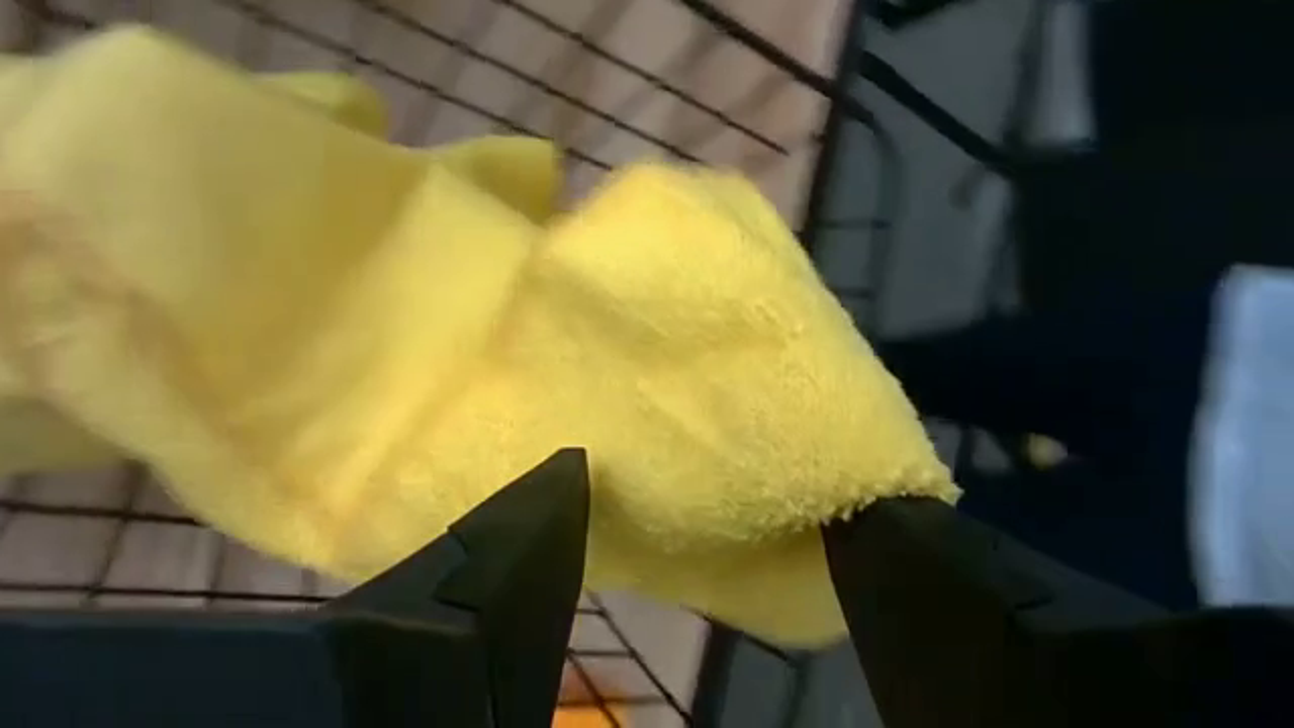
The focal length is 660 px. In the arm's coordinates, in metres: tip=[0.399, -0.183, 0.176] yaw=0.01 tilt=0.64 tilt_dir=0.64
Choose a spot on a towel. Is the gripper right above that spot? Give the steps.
Towel: at (696, 423)
Spot straight below the gripper: (712, 485)
Gap right in the picture ≈ -0.006 m
Gap up in the picture ≈ 0.010 m
Picture right, in the arm's axes = (cos(yaw), sin(yaw)) = (cos(0.01), sin(0.01)) = (1.000, 0.010)
Picture up, in the arm's axes = (-sin(yaw), cos(yaw)) = (-0.010, 1.000)
Move = gap right * picture right + gap up * picture up = -0.006 * (1.000, 0.010) + 0.010 * (-0.010, 1.000) = (-0.006, 0.010) m
New position = tip + move = (0.399, -0.183) + (-0.006, 0.010) = (0.393, -0.173) m
Length of the move = sqrt((-0.006)^2 + 0.010^2) = 0.012 m
Lined up (within 0.02 m)? 0.012 < 0.02, so yes
